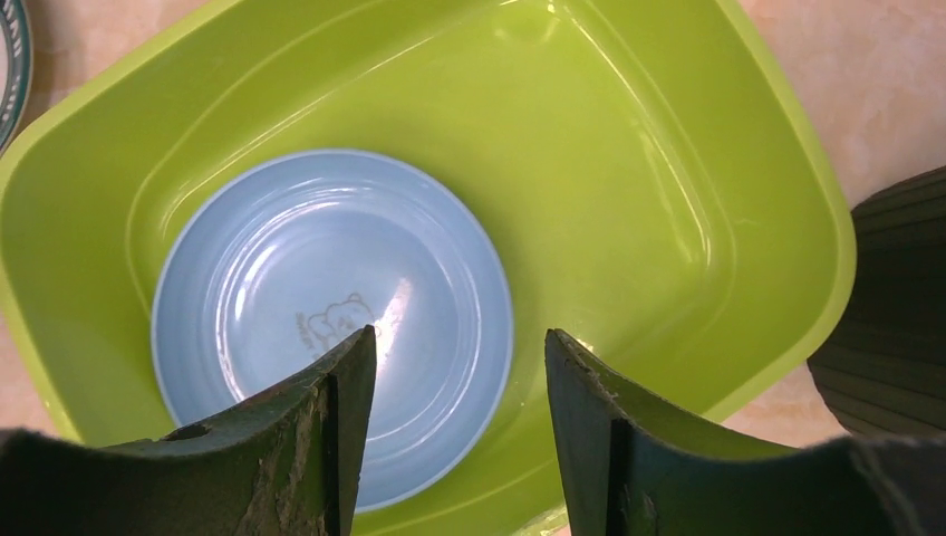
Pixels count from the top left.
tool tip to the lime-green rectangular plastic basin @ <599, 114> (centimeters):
20
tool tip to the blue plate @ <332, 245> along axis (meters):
0.12
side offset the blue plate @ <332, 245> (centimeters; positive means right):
-8
